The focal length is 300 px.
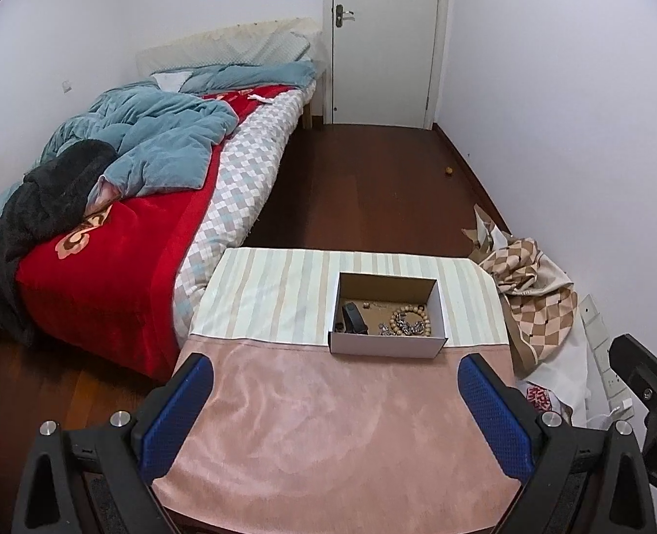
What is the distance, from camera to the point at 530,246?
838 millimetres

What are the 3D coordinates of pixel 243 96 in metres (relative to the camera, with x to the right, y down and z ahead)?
(-0.464, -0.923, 1.388)

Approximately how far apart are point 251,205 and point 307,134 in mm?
1633

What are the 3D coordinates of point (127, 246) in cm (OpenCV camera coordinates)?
(-46.1, -4.8, 57.1)

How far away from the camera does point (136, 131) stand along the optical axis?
85.9 centimetres

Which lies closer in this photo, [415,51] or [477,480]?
[477,480]

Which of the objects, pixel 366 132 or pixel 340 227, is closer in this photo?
pixel 340 227

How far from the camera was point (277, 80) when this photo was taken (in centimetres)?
155.8

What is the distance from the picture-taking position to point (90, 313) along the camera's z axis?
1.800 feet

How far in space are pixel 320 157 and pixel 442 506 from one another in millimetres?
1920

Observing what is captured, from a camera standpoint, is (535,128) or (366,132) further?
(366,132)

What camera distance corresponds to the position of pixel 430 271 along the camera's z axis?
0.603 m

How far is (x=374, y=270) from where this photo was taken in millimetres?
605

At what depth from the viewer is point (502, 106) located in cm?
118.1

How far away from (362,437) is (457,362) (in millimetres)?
206

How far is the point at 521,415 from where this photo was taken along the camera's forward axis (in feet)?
0.223

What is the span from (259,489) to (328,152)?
195.9 cm

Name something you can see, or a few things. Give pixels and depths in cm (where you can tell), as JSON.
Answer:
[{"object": "bed", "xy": [103, 249], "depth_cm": 57.2}, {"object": "closed door", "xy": [385, 29], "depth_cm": 169.9}, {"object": "wooden bead bracelet", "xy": [410, 315]}, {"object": "small table", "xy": [331, 463], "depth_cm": 35.7}, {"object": "open white cardboard box", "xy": [388, 345], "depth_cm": 44.5}]
